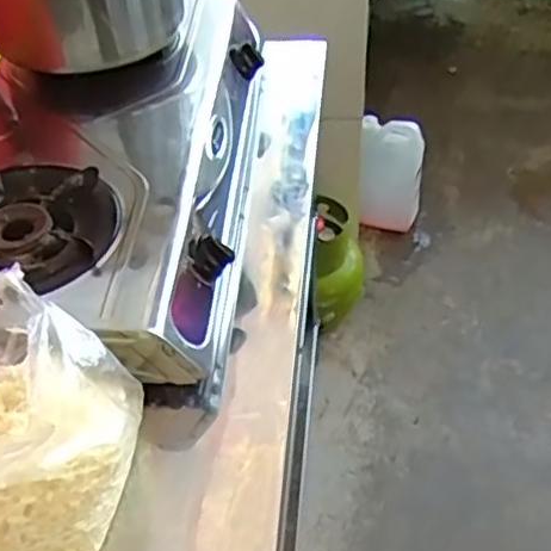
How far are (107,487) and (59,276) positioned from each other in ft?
0.81

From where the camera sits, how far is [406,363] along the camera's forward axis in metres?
1.74

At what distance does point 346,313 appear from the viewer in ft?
5.82

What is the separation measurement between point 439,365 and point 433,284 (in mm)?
252

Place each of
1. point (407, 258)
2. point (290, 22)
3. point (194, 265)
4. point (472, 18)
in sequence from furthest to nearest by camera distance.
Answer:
point (472, 18)
point (407, 258)
point (290, 22)
point (194, 265)

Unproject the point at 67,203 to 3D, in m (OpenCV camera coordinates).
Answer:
(-0.234, -0.079, 0.850)

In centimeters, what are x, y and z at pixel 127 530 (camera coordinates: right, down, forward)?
(-14.2, 24.3, 68.9)

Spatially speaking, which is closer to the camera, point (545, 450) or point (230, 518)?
point (230, 518)

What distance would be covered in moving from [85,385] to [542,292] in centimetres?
145.6

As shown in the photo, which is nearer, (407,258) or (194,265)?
(194,265)

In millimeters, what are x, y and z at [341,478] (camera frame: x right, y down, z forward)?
(142, 435, 1548)

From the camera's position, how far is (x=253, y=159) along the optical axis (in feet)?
3.76

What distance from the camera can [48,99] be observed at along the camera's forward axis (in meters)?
1.07

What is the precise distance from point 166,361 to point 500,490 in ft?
3.35

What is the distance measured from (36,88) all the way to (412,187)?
115.3 cm

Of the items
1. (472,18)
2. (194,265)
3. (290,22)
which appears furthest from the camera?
(472,18)

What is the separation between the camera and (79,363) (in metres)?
0.64

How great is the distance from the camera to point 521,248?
77.73 inches

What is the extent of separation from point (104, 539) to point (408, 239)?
1.51m

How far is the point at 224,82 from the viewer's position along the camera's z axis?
3.384ft

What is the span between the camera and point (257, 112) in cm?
116.9

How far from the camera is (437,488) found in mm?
1478

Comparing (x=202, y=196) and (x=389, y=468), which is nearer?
(x=202, y=196)
